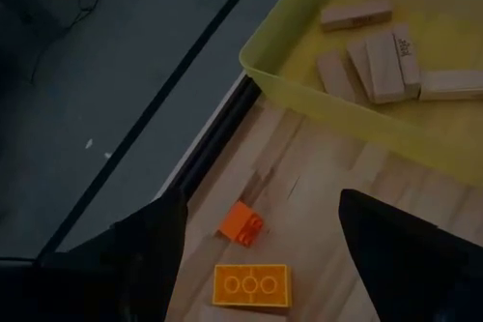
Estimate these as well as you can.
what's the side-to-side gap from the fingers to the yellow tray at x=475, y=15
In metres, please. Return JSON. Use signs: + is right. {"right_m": 0.229}
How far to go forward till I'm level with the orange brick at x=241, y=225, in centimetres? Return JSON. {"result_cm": 13.9}
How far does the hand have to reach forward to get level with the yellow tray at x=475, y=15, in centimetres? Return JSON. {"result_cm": 24.8}
